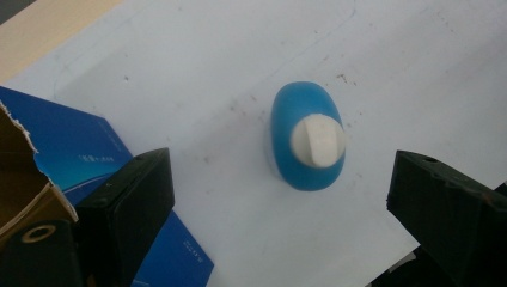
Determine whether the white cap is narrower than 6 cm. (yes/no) yes
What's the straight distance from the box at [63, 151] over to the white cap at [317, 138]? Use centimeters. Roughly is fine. 21
